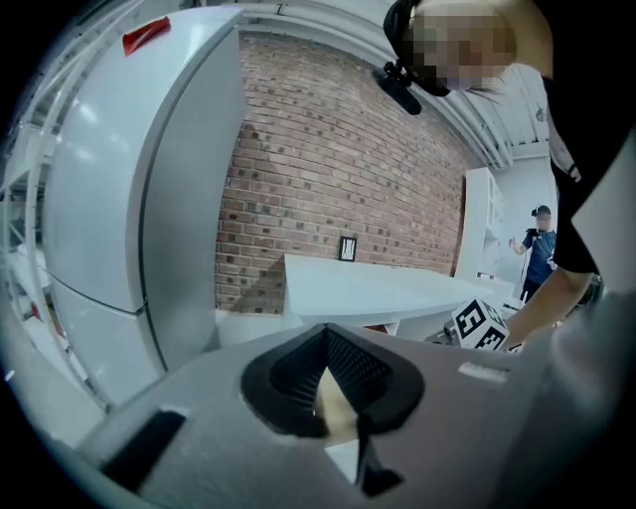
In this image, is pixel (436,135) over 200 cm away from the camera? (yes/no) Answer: No.
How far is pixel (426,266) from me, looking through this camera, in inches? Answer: 48.3 in.
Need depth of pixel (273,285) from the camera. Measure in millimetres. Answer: 843 mm.
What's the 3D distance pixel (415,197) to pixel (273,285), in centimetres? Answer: 124.5 cm.
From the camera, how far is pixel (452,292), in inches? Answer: 22.1 in.
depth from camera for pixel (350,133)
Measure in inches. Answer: 32.8 in.
